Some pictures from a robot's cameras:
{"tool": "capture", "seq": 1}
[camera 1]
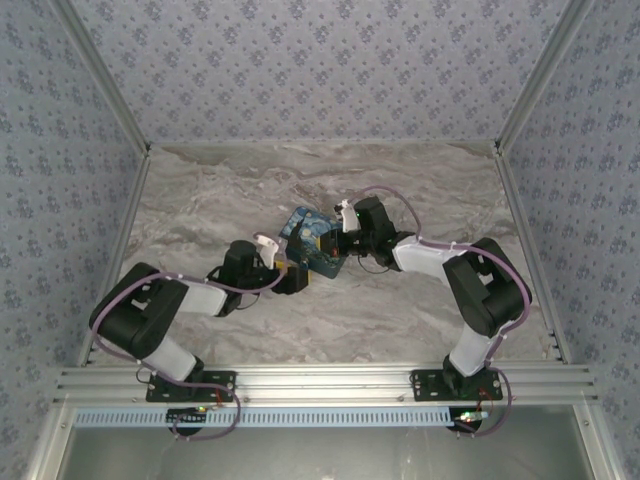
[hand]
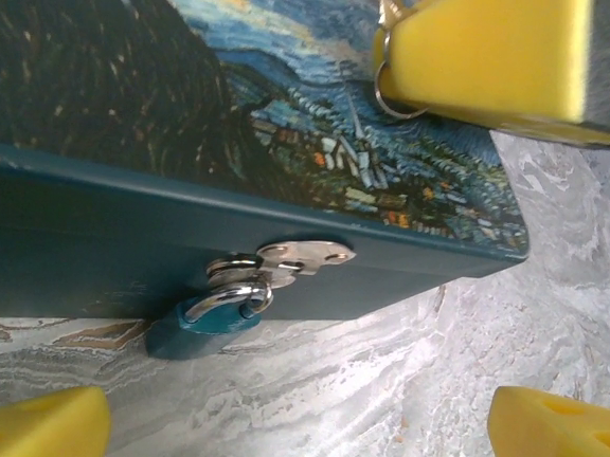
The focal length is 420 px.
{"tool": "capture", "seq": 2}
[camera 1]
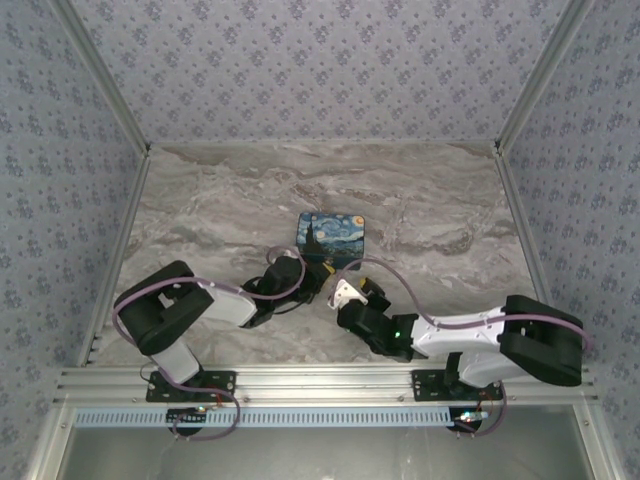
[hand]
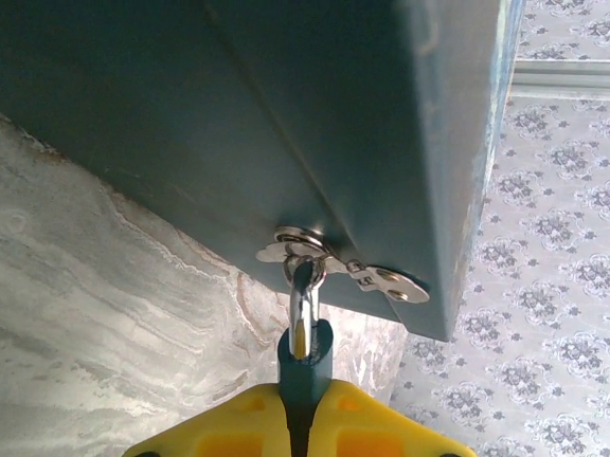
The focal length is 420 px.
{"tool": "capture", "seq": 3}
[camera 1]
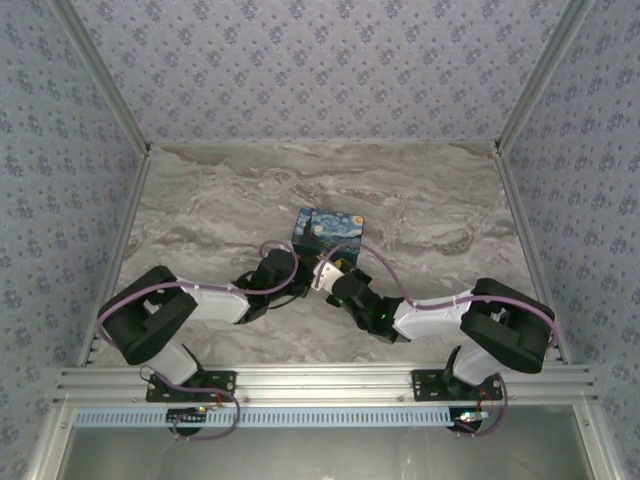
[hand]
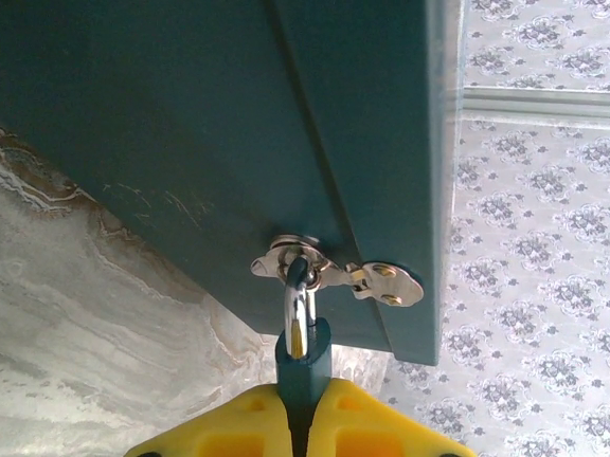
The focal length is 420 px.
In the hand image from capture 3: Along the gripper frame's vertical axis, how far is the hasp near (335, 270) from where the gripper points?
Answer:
up by 31mm
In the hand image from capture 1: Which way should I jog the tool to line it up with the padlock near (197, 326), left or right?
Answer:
left
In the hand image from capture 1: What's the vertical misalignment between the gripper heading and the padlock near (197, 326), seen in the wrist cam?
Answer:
up by 10mm
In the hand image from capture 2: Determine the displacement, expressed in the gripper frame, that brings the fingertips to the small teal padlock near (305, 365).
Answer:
right by 1mm, up by 18mm and back by 6mm
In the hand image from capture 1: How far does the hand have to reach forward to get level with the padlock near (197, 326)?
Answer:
18mm
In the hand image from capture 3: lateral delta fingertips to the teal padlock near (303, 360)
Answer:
right by 1mm
